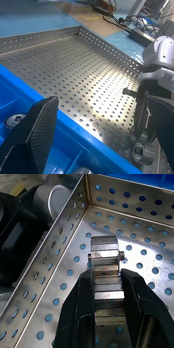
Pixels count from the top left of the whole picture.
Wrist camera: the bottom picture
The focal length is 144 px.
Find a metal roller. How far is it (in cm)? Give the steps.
Location: (104, 252)
Edges: (105, 235), (109, 324)
Span in the image = sqrt((109 - 105)^2 + (324 - 235)^2) = 89 px
Actual span: about 6.0 cm
Distance = focal length * actual span / span in the image = 144 * 6.0 / 89 = 9.7 cm
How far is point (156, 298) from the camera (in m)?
0.07
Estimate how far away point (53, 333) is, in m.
0.12
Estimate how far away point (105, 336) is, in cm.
11.4
